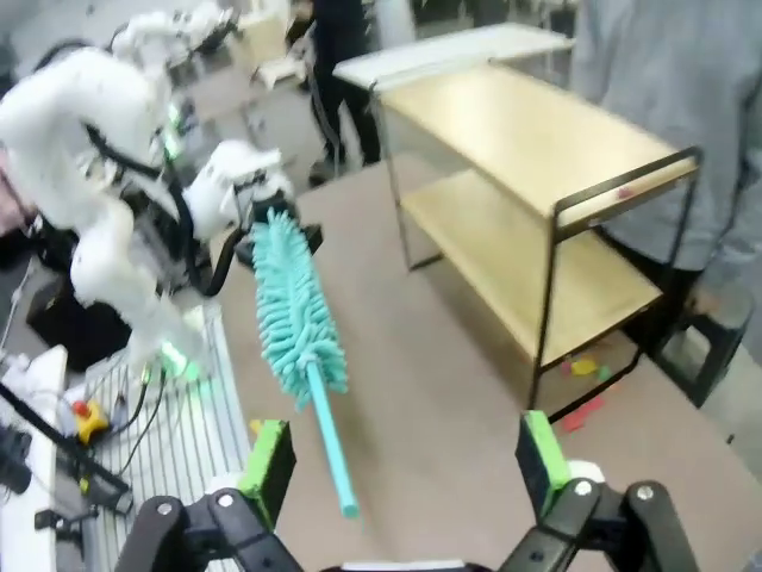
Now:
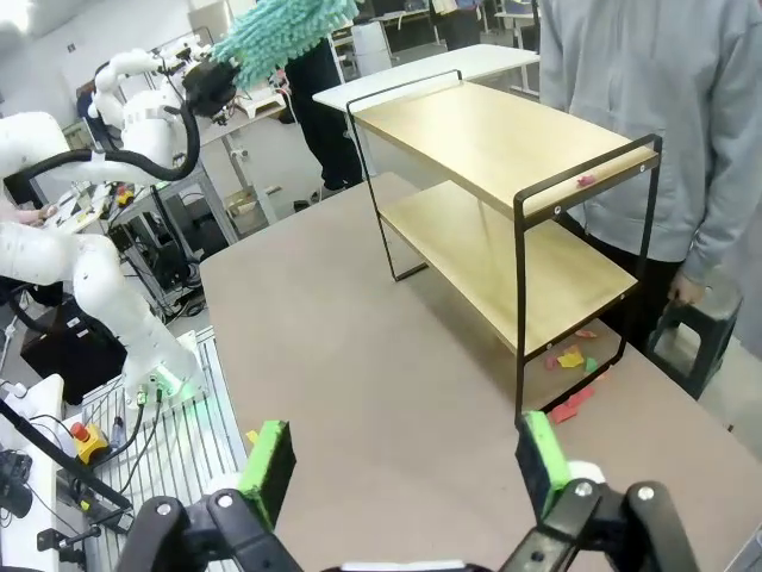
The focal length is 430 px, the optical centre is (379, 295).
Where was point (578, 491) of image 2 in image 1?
on the gripper
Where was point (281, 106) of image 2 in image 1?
[300, 80]
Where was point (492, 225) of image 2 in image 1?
[515, 222]
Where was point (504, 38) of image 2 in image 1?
[531, 19]
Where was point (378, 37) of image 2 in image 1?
[403, 11]
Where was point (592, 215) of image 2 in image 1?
[619, 218]
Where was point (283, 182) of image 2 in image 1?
[298, 155]
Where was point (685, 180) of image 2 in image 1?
[713, 188]
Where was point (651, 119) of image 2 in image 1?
[687, 121]
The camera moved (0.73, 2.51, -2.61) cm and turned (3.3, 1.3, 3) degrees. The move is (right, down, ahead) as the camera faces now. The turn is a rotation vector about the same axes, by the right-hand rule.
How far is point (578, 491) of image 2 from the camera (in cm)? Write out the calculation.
Same point in image 1: it moves with the camera, so can't triangulate
Estimated depth ≈ 9.1 cm
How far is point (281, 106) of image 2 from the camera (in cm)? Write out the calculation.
Same point in image 1: (300, 80)
Lens distortion: too large to triangulate
Estimated depth ≈ 207.3 cm
